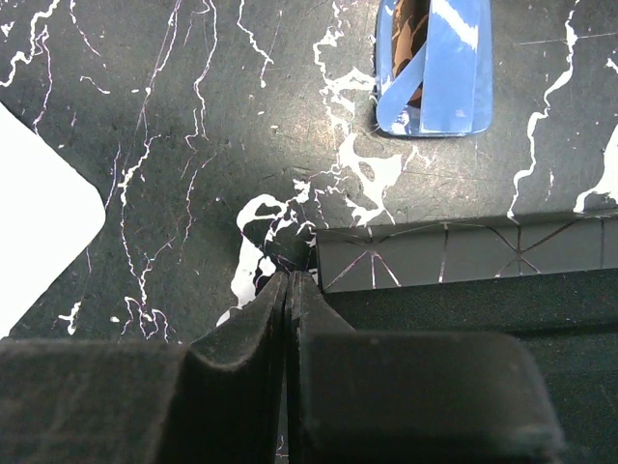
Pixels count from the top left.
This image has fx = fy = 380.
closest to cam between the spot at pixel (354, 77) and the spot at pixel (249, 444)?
the spot at pixel (249, 444)
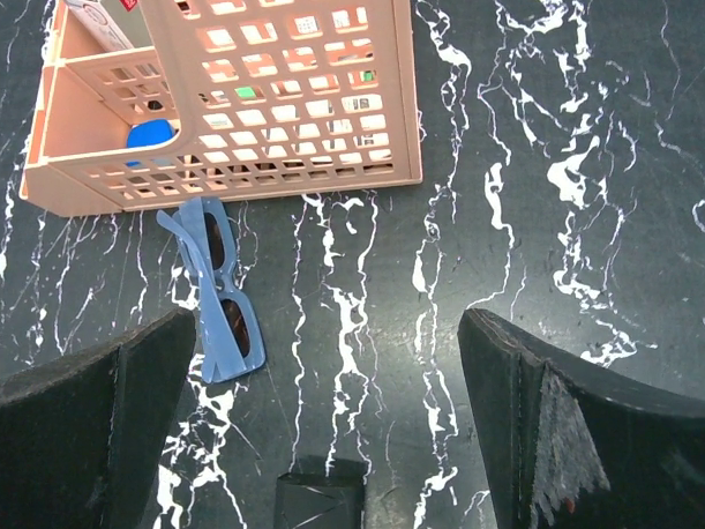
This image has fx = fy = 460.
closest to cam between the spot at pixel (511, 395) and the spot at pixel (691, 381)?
the spot at pixel (511, 395)
